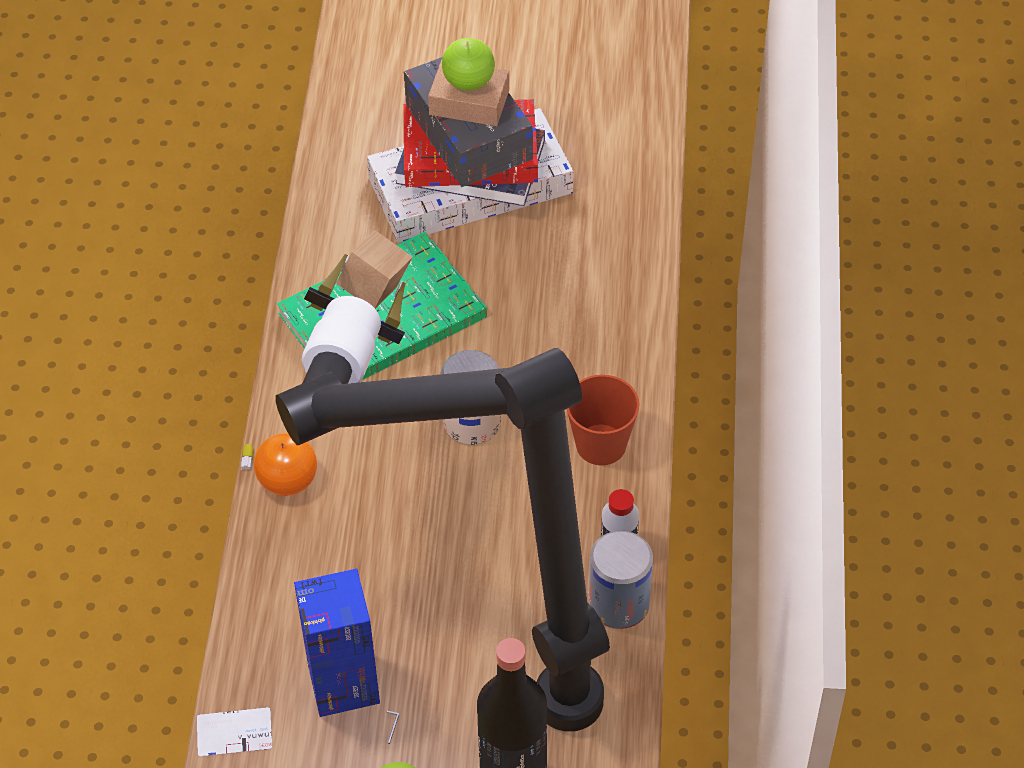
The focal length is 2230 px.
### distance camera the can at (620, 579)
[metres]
2.59

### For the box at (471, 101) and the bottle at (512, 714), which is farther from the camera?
box

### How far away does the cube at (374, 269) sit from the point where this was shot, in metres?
2.60

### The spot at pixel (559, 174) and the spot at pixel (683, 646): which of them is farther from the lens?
spot at pixel (683, 646)

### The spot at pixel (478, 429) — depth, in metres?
2.81

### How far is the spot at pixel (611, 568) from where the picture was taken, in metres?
2.60

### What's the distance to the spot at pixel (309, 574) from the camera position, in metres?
2.73

